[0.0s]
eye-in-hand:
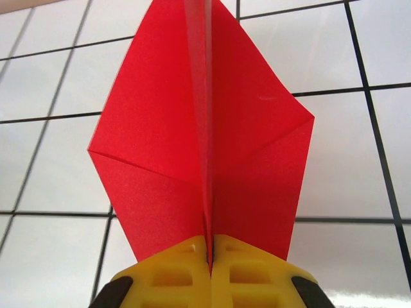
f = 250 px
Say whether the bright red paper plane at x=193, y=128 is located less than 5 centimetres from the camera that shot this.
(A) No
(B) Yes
A
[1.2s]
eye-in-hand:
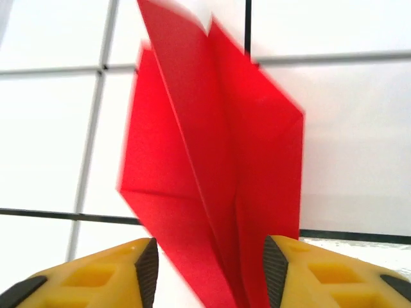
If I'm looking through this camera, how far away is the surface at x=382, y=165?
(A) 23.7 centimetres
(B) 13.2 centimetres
B
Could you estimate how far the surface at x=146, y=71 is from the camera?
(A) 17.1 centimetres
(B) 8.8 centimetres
A
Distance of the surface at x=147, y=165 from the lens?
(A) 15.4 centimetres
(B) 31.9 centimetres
A
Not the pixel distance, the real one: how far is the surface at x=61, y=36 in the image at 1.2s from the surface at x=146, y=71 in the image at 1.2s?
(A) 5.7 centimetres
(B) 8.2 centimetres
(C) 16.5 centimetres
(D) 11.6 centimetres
B
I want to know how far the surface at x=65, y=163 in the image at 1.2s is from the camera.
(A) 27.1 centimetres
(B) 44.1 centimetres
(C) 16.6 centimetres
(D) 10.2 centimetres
C
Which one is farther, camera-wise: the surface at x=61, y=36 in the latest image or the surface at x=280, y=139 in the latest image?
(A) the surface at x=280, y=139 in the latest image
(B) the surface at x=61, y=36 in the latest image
B
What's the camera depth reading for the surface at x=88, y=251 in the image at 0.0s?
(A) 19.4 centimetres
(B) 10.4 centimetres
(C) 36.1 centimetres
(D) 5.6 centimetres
A
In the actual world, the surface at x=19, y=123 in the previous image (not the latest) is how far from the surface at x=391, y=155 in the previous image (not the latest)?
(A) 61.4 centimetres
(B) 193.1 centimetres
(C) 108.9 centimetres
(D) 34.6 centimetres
D
